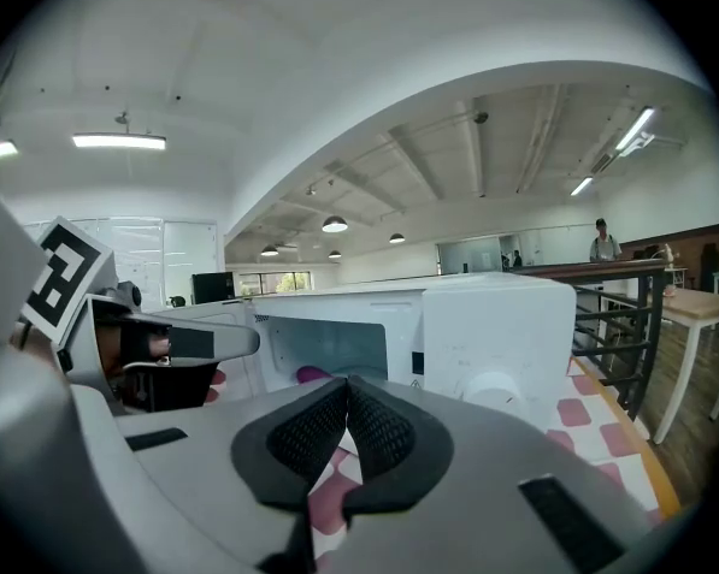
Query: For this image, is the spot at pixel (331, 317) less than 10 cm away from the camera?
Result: Nope.
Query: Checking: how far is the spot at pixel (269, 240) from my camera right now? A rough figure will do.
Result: 553 cm.
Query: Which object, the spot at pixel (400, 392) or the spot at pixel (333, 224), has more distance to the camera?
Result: The spot at pixel (333, 224).
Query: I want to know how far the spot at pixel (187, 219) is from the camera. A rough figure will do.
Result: 234 cm.
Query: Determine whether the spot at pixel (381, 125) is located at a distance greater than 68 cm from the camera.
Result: Yep.
